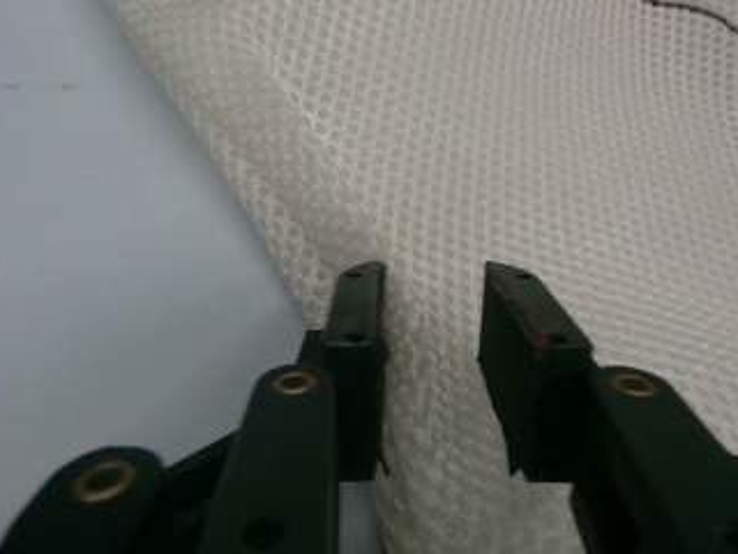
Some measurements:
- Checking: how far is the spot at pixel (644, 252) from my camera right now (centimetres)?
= 13.2
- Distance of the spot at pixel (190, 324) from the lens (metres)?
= 0.111
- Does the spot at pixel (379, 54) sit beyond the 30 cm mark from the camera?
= no
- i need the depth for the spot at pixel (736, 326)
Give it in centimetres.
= 12.1
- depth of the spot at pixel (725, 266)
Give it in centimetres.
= 13.6
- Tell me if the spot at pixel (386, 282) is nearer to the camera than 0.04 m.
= no
